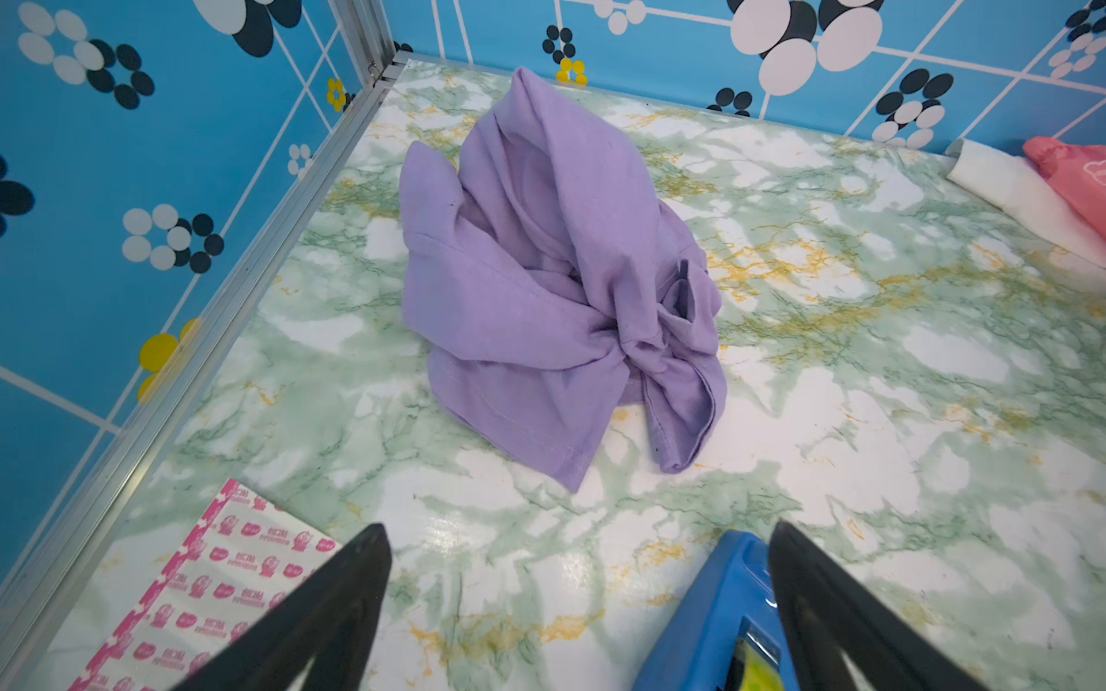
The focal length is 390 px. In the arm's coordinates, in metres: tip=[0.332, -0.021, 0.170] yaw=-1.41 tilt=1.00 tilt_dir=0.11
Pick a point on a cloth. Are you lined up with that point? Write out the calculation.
Cloth: pixel (550, 287)
Going straight down, the gripper lands at: (548, 557)
Error right in the image: about -0.004 m
Error up in the image: about 0.137 m
Image right, in the arm's axes = (cos(yaw), sin(yaw)) = (cos(-1.41), sin(-1.41)) = (0.160, -0.987)
Image up, in the arm's axes = (-sin(yaw), cos(yaw)) = (0.987, 0.160)
Move = error right * image right + error up * image up = -0.004 * (0.160, -0.987) + 0.137 * (0.987, 0.160) = (0.135, 0.026) m
New position = tip + move = (0.332, -0.021) + (0.135, 0.026) = (0.467, 0.005) m
Length of the move = sqrt(0.135^2 + 0.026^2) = 0.137 m
Lined up (within 0.02 m)? 0.137 >= 0.02, so no
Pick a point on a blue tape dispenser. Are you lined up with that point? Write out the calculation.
Blue tape dispenser: pixel (712, 622)
Going straight down, the gripper lands at: (548, 557)
Error right in the image: about 0.082 m
Error up in the image: about -0.026 m
Image right, in the arm's axes = (cos(yaw), sin(yaw)) = (cos(-1.41), sin(-1.41)) = (0.160, -0.987)
Image up, in the arm's axes = (-sin(yaw), cos(yaw)) = (0.987, 0.160)
Move = error right * image right + error up * image up = 0.082 * (0.160, -0.987) + (-0.026) * (0.987, 0.160) = (-0.013, -0.085) m
New position = tip + move = (0.332, -0.021) + (-0.013, -0.085) = (0.319, -0.106) m
Length of the move = sqrt((-0.013)^2 + (-0.085)^2) = 0.086 m
Lined up (within 0.02 m)? 0.086 >= 0.02, so no
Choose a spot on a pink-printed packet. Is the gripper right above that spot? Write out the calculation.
Pink-printed packet: pixel (197, 599)
Going straight down, the gripper lands at: (548, 557)
Error right in the image: about -0.187 m
Error up in the image: about -0.017 m
Image right, in the arm's axes = (cos(yaw), sin(yaw)) = (cos(-1.41), sin(-1.41)) = (0.160, -0.987)
Image up, in the arm's axes = (-sin(yaw), cos(yaw)) = (0.987, 0.160)
Move = error right * image right + error up * image up = -0.187 * (0.160, -0.987) + (-0.017) * (0.987, 0.160) = (-0.047, 0.182) m
New position = tip + move = (0.332, -0.021) + (-0.047, 0.182) = (0.285, 0.161) m
Length of the move = sqrt((-0.047)^2 + 0.182^2) = 0.188 m
Lined up (within 0.02 m)? 0.188 >= 0.02, so no
